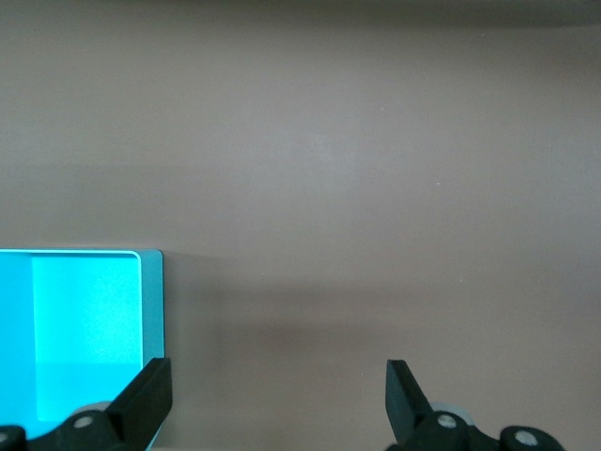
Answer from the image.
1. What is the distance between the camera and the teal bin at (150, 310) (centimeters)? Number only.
55.4
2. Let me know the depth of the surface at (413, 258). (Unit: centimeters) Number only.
61.0
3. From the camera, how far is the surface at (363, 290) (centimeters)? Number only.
61.4
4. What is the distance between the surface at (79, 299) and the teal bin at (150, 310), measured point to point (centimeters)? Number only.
16.4
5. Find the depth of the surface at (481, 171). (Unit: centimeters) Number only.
60.0
